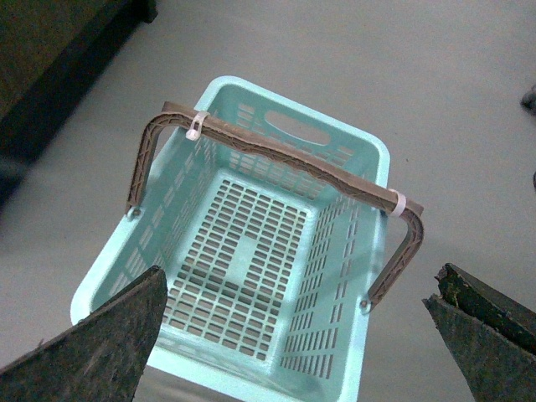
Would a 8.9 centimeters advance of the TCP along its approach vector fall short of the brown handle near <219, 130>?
yes
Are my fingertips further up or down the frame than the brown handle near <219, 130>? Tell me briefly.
In the frame, the fingertips appear further down.
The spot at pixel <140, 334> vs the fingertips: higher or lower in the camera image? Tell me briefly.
The spot at pixel <140, 334> is lower in the camera image.
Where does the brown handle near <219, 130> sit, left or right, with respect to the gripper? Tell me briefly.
With respect to the fingers, the brown handle near <219, 130> is located on the left.
